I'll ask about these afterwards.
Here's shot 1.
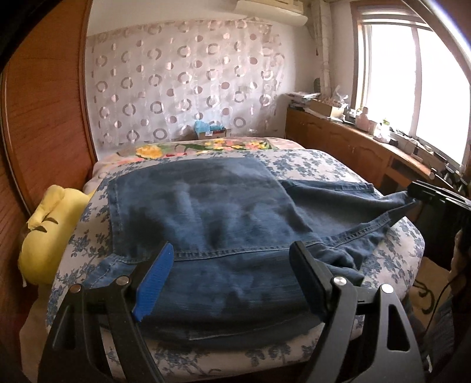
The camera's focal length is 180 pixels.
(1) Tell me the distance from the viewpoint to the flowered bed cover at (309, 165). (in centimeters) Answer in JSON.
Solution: {"answer_cm": 44.5}
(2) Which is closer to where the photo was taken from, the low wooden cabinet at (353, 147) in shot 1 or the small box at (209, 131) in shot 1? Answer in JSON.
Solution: {"answer": "low wooden cabinet"}
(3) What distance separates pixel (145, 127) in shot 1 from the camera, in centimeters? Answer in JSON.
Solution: {"answer_cm": 174.2}
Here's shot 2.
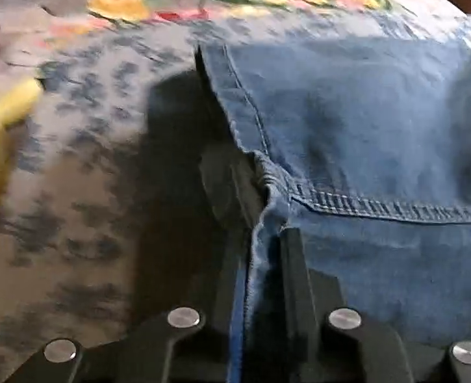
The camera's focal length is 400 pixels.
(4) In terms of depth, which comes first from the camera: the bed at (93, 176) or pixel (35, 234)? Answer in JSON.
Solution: {"answer": "pixel (35, 234)"}
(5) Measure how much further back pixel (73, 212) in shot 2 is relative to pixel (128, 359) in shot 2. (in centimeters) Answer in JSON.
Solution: {"answer_cm": 16.5}
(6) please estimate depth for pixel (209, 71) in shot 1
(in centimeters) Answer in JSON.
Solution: {"answer_cm": 160.7}
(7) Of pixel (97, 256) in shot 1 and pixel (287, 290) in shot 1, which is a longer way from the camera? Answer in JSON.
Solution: {"answer": "pixel (97, 256) in shot 1"}
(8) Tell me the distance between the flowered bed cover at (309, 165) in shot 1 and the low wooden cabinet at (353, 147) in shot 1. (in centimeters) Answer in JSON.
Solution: {"answer_cm": 123.1}
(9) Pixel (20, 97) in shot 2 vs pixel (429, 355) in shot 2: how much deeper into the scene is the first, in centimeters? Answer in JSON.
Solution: {"answer_cm": 49.8}
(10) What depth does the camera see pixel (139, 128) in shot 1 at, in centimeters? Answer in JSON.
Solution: {"answer_cm": 172.2}
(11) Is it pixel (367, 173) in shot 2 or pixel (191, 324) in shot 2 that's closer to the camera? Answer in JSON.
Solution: {"answer": "pixel (191, 324) in shot 2"}
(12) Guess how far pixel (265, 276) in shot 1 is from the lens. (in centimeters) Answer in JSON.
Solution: {"answer_cm": 16.1}
